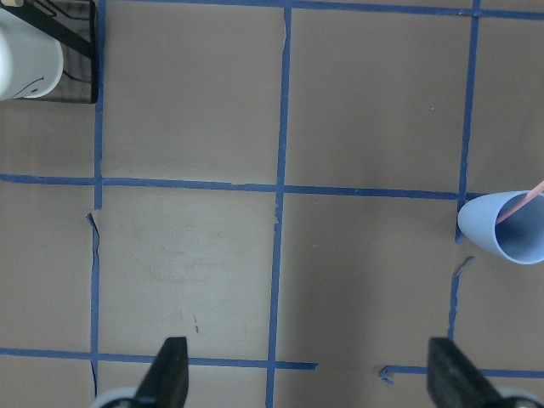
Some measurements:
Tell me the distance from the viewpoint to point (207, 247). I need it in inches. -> 20.7 in
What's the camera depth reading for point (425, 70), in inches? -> 20.2 in
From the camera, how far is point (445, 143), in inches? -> 20.4 in
